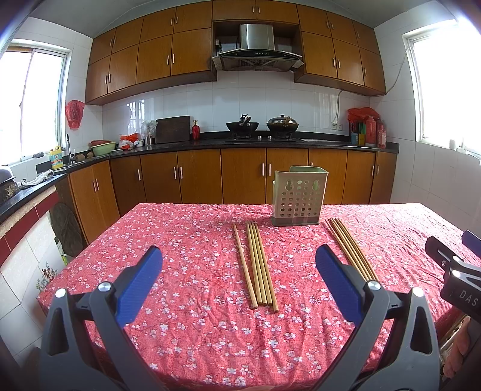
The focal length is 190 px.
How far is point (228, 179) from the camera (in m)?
1.568
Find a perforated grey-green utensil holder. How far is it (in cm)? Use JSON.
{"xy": [298, 189], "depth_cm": 42.3}
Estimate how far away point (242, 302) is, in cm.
24.1
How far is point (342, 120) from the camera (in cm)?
190.3
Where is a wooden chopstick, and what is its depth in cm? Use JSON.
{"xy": [244, 265], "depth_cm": 31.5}
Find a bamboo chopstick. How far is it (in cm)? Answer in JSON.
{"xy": [249, 236], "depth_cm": 40.6}
